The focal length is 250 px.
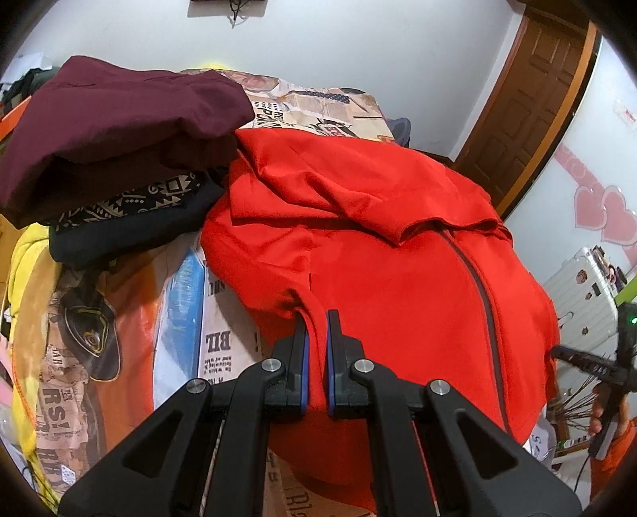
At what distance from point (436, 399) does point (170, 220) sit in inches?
11.30

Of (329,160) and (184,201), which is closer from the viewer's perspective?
(184,201)

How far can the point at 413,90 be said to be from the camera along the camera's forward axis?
4.535 ft

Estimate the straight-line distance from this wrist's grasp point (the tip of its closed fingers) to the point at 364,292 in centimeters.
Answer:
9.5

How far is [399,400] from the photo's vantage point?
64 mm

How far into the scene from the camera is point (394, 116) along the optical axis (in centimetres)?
156.4

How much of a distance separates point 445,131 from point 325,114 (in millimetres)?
1755

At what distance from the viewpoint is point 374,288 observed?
219mm

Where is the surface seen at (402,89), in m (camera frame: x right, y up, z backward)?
(0.597, 1.195, -1.372)

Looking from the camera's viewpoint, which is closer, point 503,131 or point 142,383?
point 142,383

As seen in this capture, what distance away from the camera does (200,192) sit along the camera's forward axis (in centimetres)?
24.9

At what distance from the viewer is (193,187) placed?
9.25 inches

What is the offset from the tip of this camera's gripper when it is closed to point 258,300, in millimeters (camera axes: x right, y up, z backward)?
(-36, 9, -12)

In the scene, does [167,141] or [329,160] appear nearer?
[167,141]

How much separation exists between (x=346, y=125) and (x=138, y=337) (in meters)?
0.673

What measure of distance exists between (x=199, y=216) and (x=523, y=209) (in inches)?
55.79

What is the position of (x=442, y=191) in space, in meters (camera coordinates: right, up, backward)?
(0.167, 0.088, -0.292)

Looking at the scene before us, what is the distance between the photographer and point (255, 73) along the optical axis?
106.9 cm

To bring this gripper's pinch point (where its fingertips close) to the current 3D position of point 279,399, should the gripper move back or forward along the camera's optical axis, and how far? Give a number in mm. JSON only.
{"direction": "back", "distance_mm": 60}

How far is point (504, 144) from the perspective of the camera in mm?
1403

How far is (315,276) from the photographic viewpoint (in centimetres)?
23.2

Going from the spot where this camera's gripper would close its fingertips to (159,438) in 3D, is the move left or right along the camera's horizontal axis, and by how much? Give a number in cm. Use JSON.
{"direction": "left", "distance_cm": 4.8}

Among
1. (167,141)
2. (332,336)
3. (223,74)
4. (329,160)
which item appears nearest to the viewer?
(332,336)

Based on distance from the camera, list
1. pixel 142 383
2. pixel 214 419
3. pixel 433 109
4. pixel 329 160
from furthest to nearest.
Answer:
pixel 433 109
pixel 329 160
pixel 142 383
pixel 214 419

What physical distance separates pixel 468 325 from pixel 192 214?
1.012 ft

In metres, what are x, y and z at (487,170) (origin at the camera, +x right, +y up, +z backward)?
(1.436, 0.742, -1.626)

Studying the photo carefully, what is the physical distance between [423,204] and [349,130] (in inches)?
17.62
